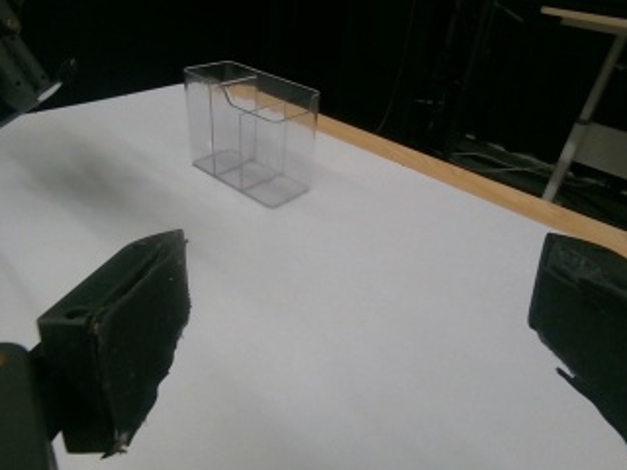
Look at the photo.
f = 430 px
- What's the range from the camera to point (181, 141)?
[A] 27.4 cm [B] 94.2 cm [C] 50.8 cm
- C
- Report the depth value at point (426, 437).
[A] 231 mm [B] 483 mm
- A
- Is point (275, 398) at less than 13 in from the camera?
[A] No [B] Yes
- B
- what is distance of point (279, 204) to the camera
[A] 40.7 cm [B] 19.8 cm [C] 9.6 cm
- A
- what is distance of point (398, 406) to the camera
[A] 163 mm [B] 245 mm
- B
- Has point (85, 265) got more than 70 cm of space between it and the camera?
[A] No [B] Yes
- A
